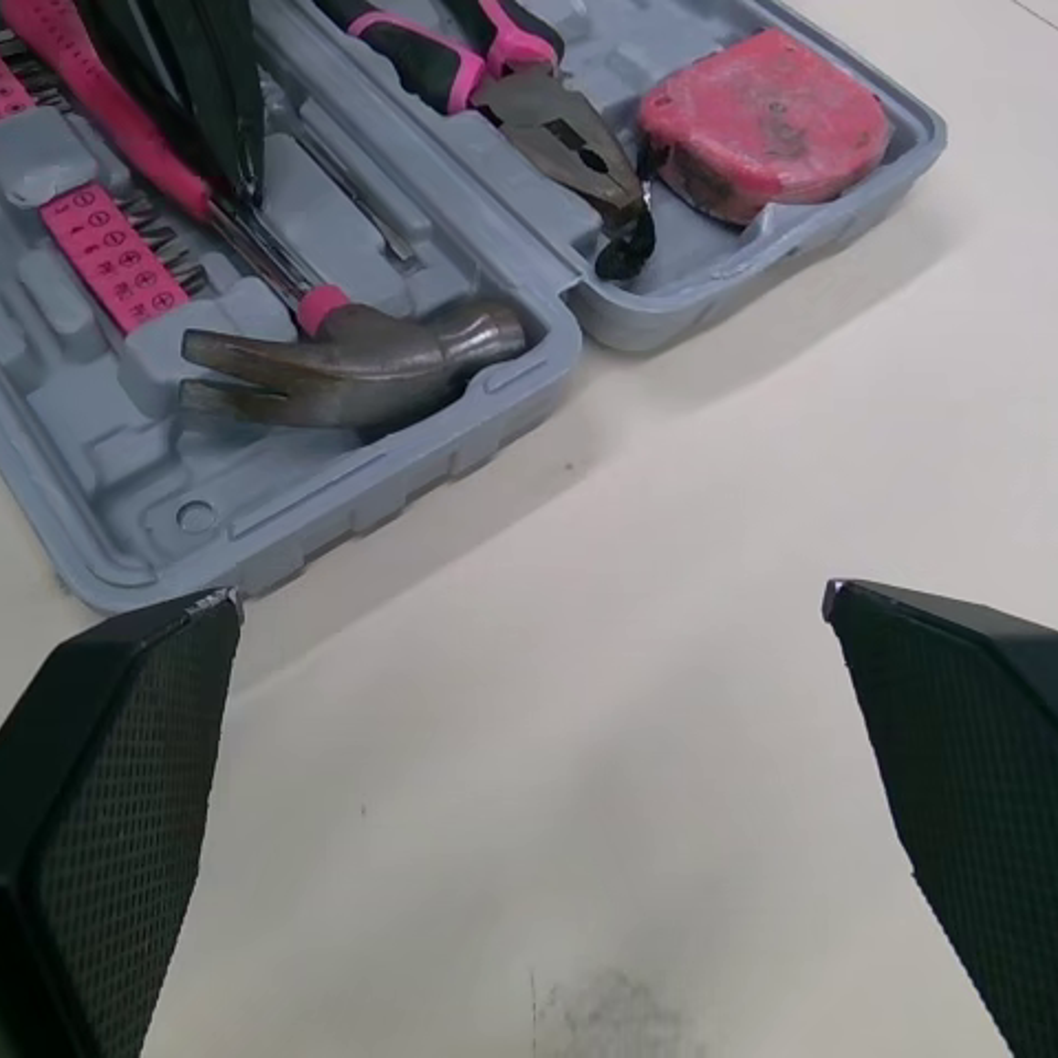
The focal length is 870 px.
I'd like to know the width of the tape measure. 61mm
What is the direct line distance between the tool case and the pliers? 132mm
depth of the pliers 239mm
